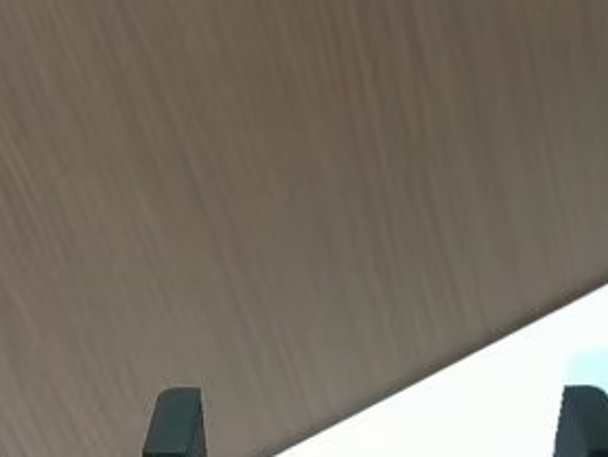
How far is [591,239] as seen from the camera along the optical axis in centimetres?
46.8

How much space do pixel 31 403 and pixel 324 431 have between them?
14.3cm

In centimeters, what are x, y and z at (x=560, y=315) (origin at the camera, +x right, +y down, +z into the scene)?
(14.0, 4.8, 46.0)

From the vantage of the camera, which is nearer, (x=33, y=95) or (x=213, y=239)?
(x=33, y=95)

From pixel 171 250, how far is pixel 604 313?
0.233 m

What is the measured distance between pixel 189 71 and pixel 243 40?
26 mm

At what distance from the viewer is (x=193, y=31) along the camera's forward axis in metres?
0.355

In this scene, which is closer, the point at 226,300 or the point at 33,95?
the point at 33,95

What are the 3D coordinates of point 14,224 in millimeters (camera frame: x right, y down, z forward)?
(-115, -2, 349)

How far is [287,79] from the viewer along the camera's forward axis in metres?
0.376

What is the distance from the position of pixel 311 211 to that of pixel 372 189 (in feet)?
0.105

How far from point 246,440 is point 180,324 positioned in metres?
0.072

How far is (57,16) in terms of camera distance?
33.4 centimetres

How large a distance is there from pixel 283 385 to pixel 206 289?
66 millimetres

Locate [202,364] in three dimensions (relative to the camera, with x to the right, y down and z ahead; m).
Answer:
(-0.046, 0.062, 0.398)

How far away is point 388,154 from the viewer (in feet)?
1.325

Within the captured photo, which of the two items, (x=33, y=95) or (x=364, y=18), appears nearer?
(x=33, y=95)

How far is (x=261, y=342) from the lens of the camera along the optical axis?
40.7 cm

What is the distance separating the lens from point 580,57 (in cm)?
43.2

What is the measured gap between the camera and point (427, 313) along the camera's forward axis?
0.439 m

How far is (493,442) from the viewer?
38.7 cm
